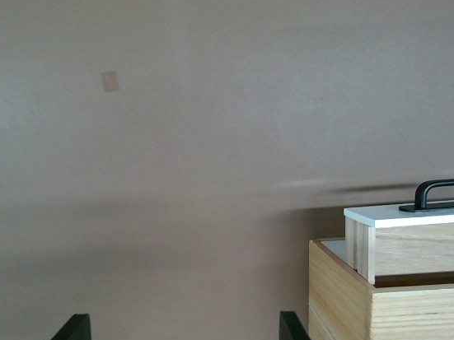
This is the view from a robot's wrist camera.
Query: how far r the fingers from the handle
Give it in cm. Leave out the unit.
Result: 34.8
